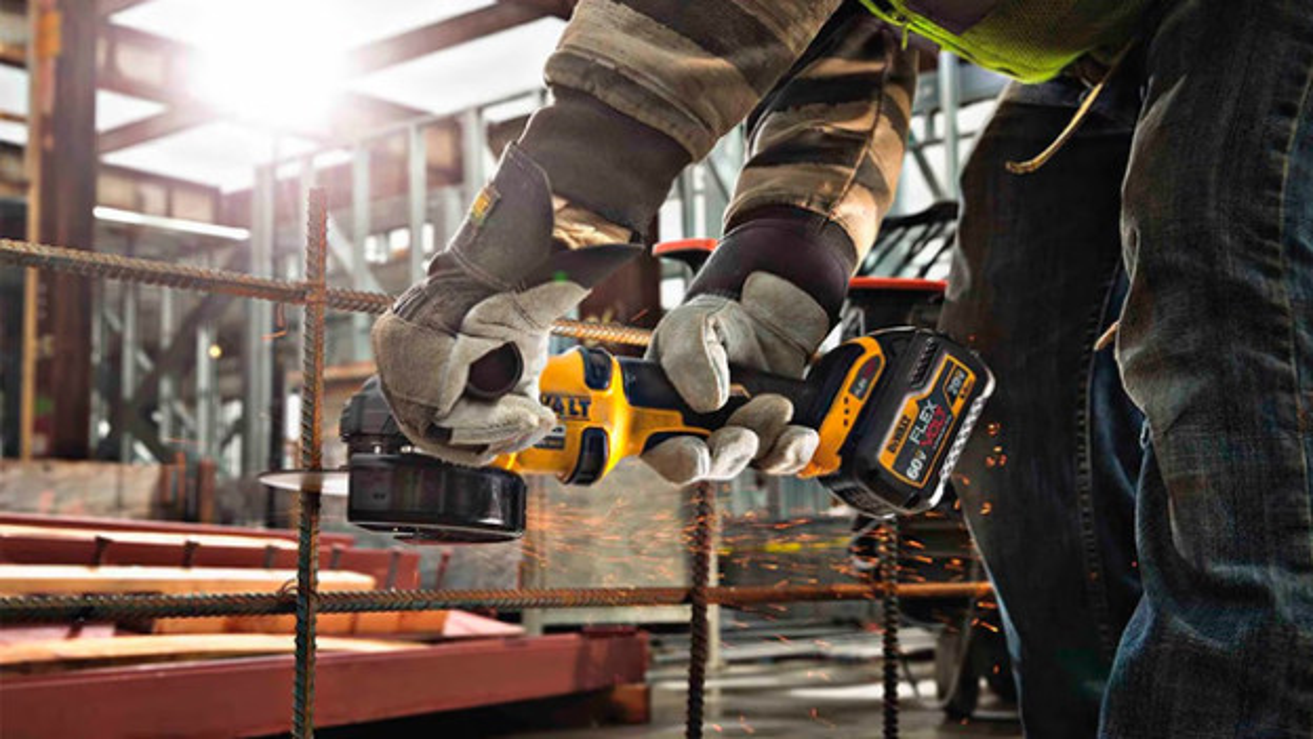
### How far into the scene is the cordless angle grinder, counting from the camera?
Around 1.36 m

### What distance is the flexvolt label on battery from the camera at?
Around 1.49 m

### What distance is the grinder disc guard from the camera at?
Around 1.29 m

